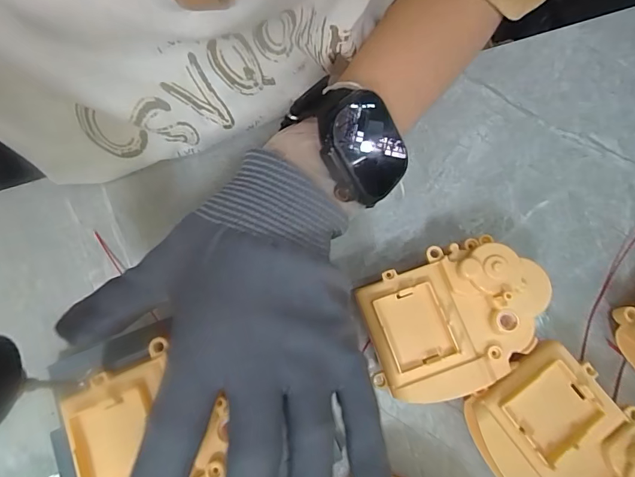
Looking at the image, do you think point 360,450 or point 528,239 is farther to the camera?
point 528,239

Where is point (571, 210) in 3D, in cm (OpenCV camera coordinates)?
(16.5, -1.8, 26.2)

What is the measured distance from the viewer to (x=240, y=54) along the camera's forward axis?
0.257m

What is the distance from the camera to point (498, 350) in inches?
8.34

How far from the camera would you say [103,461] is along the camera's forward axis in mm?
176

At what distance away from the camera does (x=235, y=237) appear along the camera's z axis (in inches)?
6.54

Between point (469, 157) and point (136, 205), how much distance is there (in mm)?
224

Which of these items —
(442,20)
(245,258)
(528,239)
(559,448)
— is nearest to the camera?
(245,258)

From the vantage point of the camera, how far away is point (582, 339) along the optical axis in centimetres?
24.3

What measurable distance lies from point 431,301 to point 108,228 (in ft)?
0.681

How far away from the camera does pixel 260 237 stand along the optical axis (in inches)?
6.66

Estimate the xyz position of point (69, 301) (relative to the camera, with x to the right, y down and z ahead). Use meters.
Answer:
(-0.155, 0.039, 0.252)

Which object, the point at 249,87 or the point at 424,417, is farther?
the point at 249,87

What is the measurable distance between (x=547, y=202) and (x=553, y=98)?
79 millimetres

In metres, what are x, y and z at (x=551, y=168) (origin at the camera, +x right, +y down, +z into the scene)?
(0.156, -0.047, 0.271)

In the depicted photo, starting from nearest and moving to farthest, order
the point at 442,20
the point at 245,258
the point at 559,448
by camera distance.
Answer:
1. the point at 245,258
2. the point at 559,448
3. the point at 442,20

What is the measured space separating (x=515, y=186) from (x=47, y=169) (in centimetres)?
29.1

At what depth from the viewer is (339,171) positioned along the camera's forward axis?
0.596ft

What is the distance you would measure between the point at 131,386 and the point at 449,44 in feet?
0.790

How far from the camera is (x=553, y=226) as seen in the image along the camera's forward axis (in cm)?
26.0

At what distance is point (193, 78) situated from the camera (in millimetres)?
240

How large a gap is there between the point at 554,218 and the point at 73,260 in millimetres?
310
